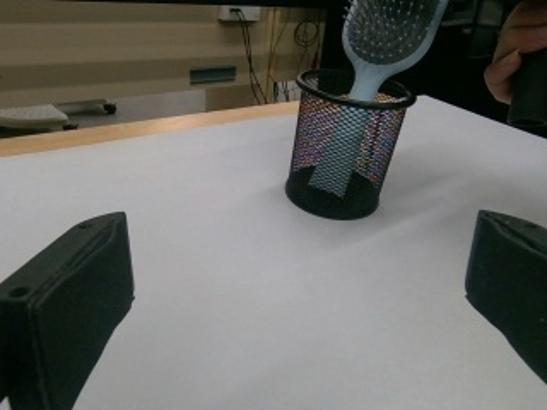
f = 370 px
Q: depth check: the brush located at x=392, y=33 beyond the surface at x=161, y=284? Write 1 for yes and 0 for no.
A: 1
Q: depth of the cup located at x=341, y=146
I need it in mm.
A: Roughly 269 mm
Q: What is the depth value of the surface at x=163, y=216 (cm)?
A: Roughly 28.0 cm
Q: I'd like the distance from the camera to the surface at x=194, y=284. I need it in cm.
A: Roughly 22.5 cm
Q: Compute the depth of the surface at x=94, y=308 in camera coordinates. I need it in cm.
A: Roughly 7.2 cm
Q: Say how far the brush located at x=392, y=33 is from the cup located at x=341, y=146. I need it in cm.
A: Roughly 9.8 cm
